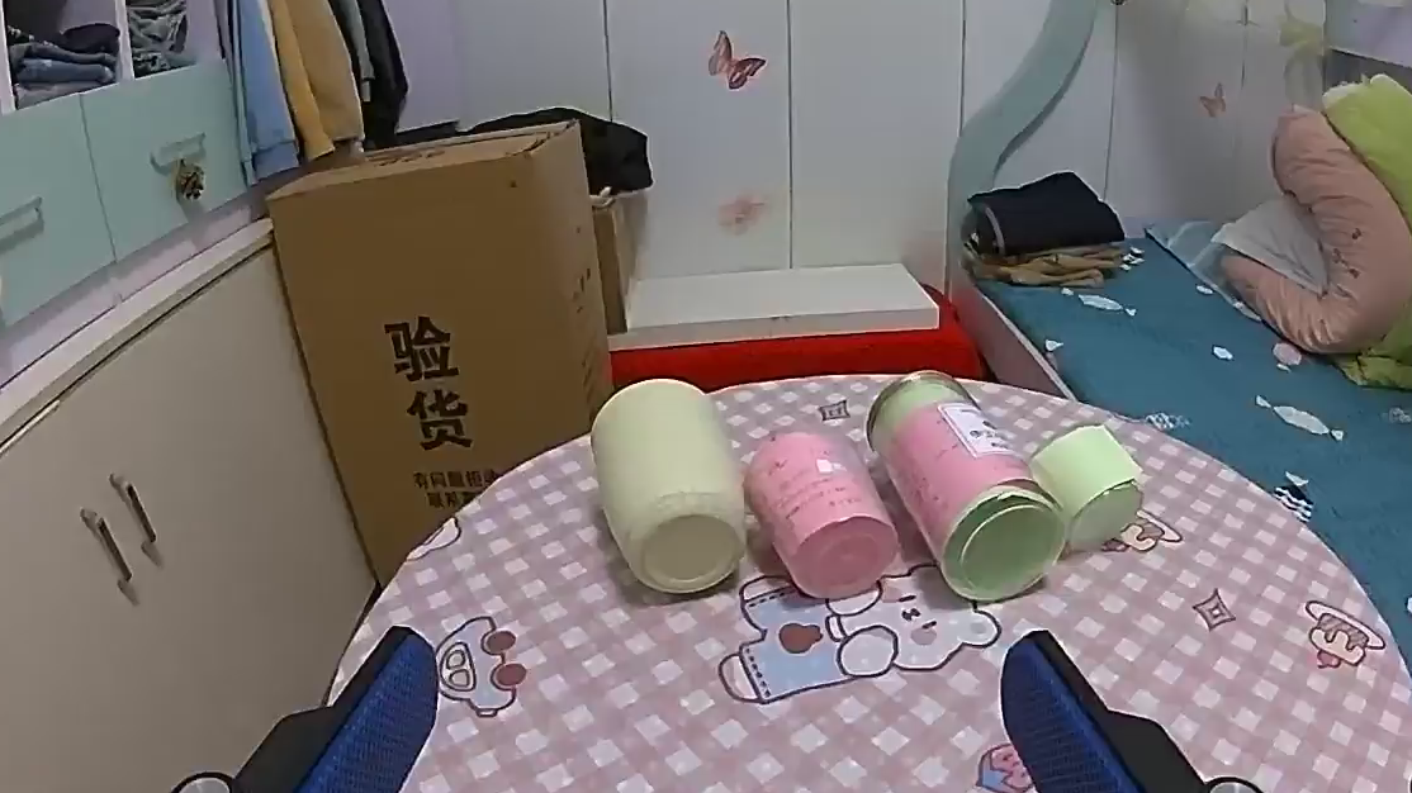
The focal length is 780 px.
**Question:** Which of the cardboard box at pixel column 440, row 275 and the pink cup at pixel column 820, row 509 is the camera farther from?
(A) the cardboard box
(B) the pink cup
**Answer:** (A) the cardboard box

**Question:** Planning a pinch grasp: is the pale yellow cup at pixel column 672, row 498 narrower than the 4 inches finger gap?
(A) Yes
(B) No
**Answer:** (A) Yes

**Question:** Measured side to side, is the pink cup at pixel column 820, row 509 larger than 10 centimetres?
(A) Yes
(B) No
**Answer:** (B) No

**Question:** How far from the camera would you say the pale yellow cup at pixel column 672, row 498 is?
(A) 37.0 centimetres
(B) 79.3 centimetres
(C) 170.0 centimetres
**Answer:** (A) 37.0 centimetres

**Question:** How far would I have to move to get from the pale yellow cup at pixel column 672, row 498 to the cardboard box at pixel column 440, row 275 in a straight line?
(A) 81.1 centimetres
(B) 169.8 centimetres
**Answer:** (A) 81.1 centimetres

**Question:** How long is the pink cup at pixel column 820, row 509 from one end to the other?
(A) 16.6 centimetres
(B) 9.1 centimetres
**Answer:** (B) 9.1 centimetres

